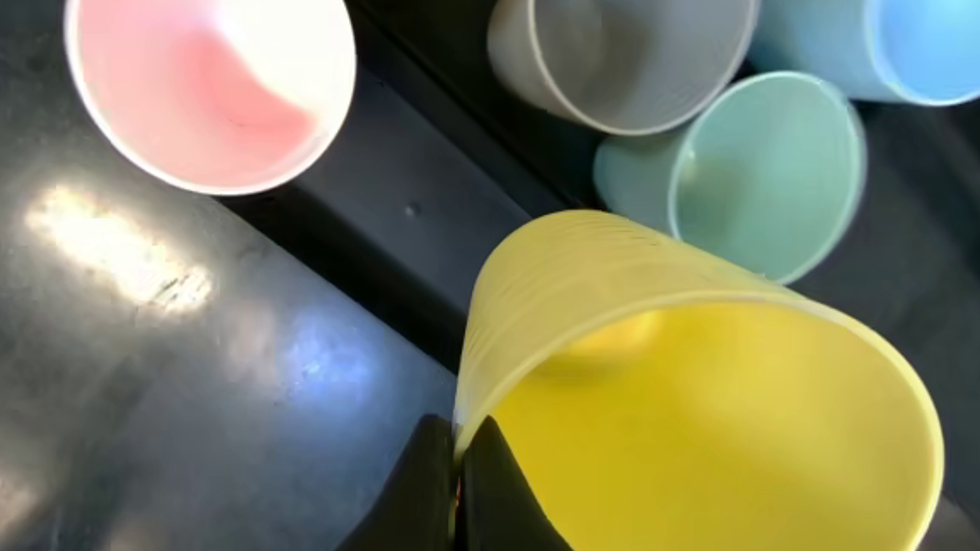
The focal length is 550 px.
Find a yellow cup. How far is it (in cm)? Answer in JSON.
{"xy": [694, 418], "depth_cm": 14.0}
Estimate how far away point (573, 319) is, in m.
0.084
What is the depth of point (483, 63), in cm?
25.6
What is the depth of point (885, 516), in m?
0.101
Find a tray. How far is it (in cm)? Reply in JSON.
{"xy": [403, 265], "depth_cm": 26.6}
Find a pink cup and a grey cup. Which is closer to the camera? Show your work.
Pink cup: at (212, 75), depth ≈ 21.7 cm
Grey cup: at (626, 41), depth ≈ 24.7 cm
Depths: 21.7 < 24.7
Closer: pink cup
